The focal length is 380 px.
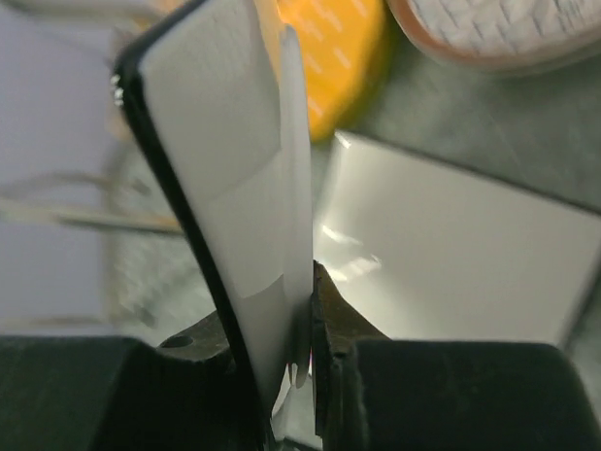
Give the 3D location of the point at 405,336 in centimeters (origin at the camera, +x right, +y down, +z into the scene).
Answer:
(8.2, 8.7, 29.7)

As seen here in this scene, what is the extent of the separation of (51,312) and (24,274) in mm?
88

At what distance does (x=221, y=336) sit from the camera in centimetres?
7.8

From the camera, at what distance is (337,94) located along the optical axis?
35.4cm

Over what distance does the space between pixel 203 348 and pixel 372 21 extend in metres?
0.330

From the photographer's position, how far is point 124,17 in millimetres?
397

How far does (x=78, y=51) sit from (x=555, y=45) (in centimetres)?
97.7

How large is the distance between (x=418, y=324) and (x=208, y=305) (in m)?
0.337

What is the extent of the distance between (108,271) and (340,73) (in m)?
0.703

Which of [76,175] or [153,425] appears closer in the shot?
[153,425]

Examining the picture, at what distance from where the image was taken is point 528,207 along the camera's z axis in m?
0.246

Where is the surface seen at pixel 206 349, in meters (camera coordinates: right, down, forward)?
(-0.017, 0.022, 0.069)

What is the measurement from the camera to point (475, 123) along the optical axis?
280mm

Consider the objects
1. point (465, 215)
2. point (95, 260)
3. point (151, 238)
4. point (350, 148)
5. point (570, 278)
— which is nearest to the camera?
point (570, 278)

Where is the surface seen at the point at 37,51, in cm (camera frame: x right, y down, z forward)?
(-56.4, -37.3, 81.7)

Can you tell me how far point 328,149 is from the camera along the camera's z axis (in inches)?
15.49

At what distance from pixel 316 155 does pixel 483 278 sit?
21.3cm

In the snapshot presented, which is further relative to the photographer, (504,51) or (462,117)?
(462,117)

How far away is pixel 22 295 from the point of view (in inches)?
28.58

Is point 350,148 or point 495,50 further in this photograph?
point 350,148

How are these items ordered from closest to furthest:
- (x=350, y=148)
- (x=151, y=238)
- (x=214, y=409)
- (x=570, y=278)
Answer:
(x=214, y=409) → (x=570, y=278) → (x=350, y=148) → (x=151, y=238)

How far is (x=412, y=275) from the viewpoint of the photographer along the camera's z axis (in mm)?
305

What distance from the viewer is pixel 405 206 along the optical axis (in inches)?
12.46
